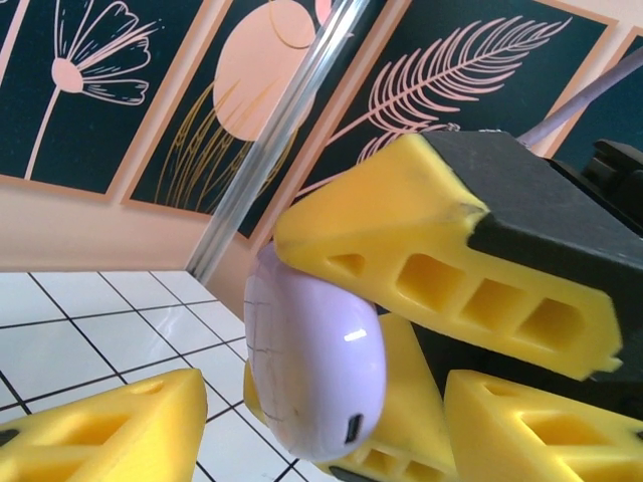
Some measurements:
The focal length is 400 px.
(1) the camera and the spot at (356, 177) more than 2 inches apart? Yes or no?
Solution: Yes.
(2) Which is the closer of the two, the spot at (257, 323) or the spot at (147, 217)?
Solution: spot at (257, 323)
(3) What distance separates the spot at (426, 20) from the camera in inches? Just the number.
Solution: 27.7
